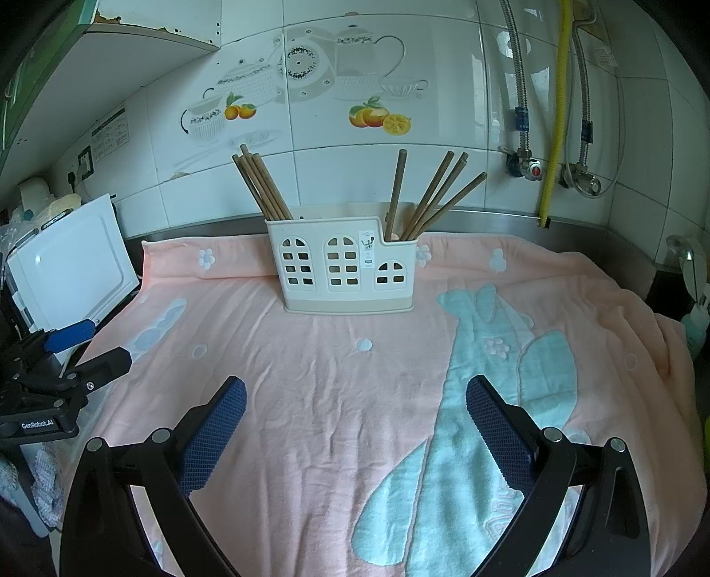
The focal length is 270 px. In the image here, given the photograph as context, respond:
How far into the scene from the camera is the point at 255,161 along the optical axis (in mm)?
251

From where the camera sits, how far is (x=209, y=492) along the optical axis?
0.585 feet

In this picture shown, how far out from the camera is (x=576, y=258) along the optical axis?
15.16 inches

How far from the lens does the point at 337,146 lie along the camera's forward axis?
1.322ft

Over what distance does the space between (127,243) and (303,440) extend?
664 millimetres

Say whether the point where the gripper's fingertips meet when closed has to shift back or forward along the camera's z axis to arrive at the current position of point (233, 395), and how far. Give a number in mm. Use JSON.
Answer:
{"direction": "back", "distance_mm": 39}

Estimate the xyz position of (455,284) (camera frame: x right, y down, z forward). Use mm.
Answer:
(171, -29, 439)

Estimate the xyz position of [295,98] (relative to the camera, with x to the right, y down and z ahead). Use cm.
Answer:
(-9.7, -33.8, 35.4)

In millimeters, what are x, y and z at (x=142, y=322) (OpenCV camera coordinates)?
(-402, 39, 404)

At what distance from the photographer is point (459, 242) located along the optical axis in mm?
434

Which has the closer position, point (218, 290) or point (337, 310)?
point (337, 310)

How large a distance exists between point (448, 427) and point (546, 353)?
0.180m

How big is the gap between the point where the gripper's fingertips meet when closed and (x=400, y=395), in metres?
0.160

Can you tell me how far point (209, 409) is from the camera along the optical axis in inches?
3.00

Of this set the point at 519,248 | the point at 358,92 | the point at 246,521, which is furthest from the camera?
the point at 519,248

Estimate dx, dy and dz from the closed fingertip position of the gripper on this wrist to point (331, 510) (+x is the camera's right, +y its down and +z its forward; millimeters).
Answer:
(-19, 132, 44)

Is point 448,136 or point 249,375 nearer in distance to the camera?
point 249,375

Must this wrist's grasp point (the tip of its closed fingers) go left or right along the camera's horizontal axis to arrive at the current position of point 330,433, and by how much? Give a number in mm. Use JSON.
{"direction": "left", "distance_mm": 23}

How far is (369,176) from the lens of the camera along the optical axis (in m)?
0.427

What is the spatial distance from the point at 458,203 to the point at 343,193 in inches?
8.03

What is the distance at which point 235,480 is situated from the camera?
192 mm

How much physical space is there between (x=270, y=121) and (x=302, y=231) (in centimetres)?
24.3

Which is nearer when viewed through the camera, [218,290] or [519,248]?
[519,248]

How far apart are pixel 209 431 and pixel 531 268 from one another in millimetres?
513

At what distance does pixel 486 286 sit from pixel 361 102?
1.217ft

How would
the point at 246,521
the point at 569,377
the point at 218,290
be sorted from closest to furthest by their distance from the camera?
the point at 246,521 → the point at 569,377 → the point at 218,290

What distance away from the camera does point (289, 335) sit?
359 mm
